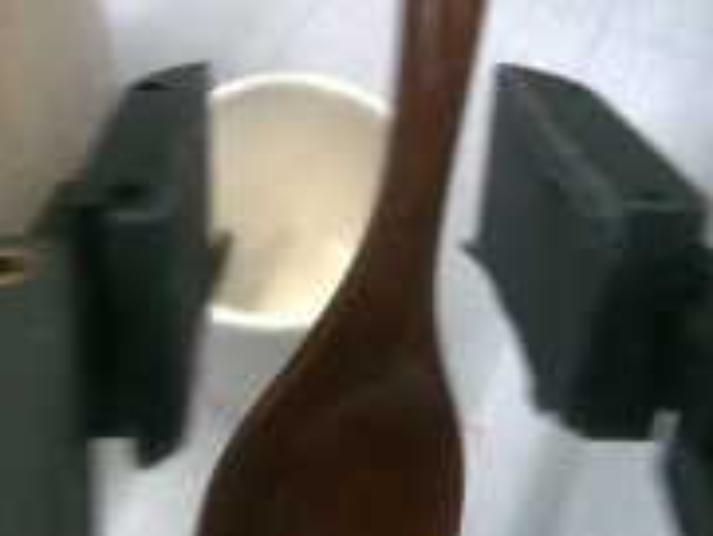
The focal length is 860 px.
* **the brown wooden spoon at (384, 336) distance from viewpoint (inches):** 4.1
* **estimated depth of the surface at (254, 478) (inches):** 4.1
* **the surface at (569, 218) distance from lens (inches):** 3.5
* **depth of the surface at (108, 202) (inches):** 3.3
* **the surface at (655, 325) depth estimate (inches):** 3.4
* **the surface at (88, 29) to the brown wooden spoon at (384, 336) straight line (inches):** 6.2
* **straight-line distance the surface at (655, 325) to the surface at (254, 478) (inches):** 1.9
